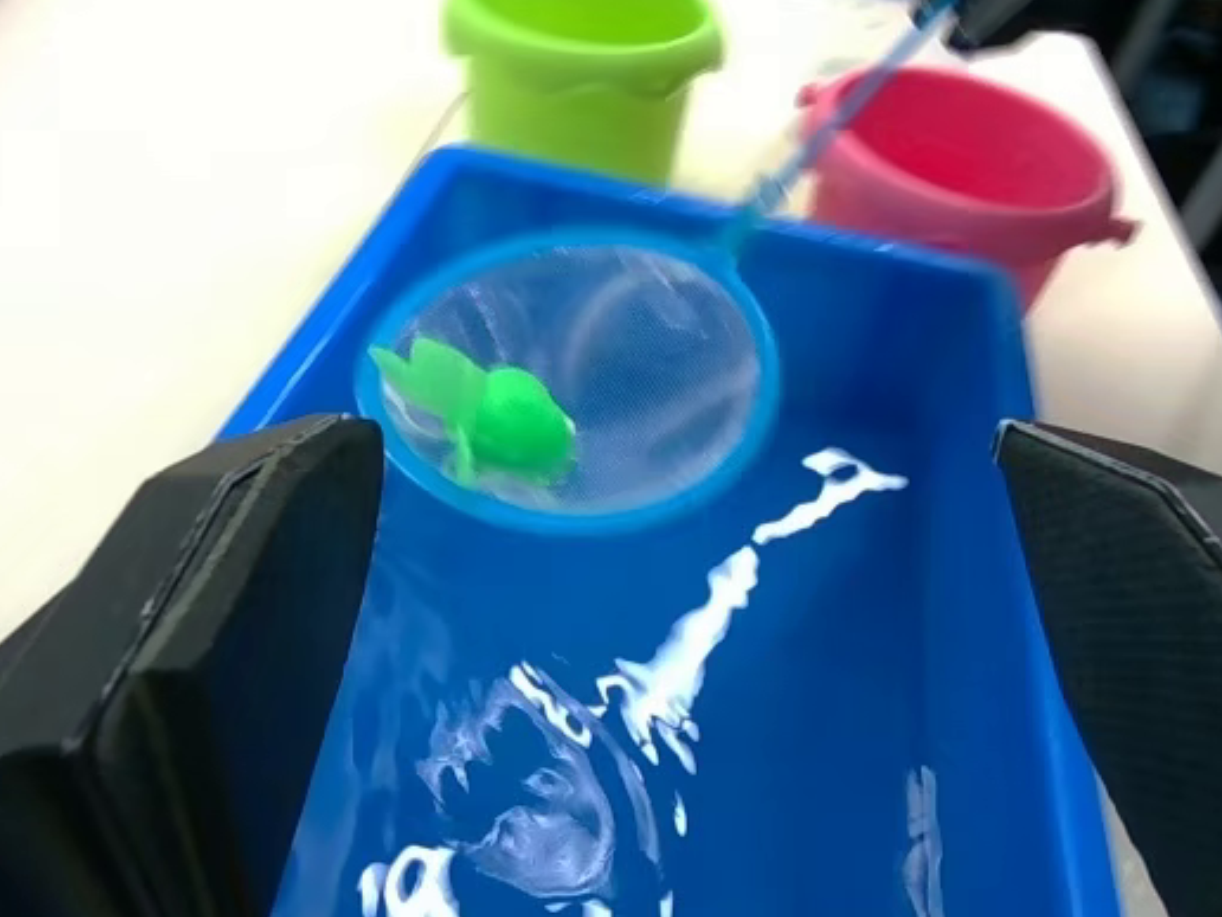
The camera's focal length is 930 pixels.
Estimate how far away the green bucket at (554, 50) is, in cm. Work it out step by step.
True size: about 9.5 cm
Opposite edges: (442, 24), (693, 84)
Size in the image = sqrt((693 - 442)^2 + (84 - 24)^2) = 258 px
Distance = focal length * true size / size in the image = 930 * 9.5 / 258 = 34.2 cm
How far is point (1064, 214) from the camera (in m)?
0.264
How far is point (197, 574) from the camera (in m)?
0.063
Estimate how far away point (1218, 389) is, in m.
0.385
